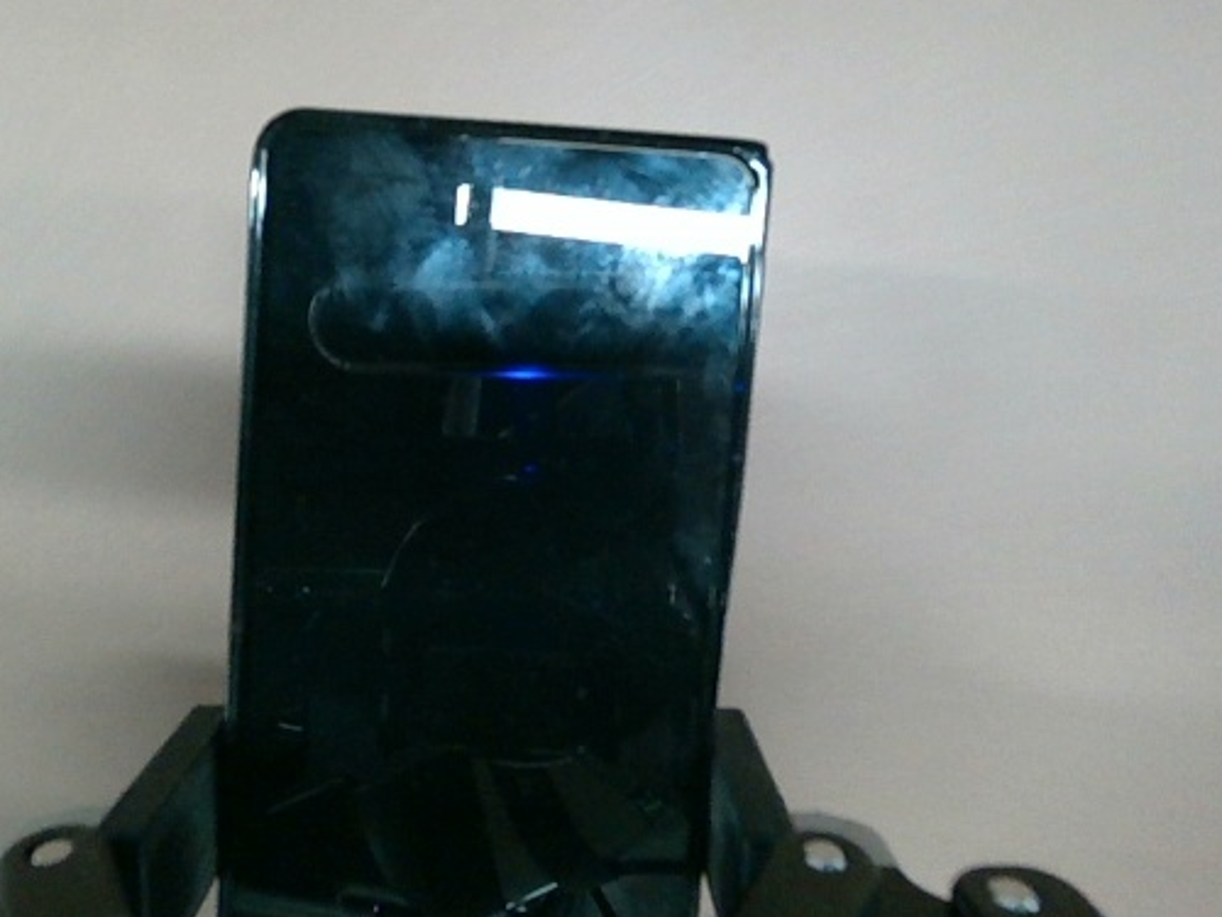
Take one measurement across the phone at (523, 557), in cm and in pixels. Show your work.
True span ≈ 6.9 cm
Edge pixels: (235, 543), (728, 567)
Span in the image = √((728 − 235)² + (567 − 543)²) = 494 px
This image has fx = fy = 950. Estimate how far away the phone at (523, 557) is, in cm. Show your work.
Distance from the camera = focal length × true span / span in the image = 950 × 6.9 / 494 = 13.3 cm
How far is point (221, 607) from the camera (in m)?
0.21
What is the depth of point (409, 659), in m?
0.13
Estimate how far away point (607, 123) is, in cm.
20.2
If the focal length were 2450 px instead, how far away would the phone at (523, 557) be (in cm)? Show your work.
Distance from the camera = focal length × true span / span in the image = 2450 × 6.9 / 494 = 34.2 cm
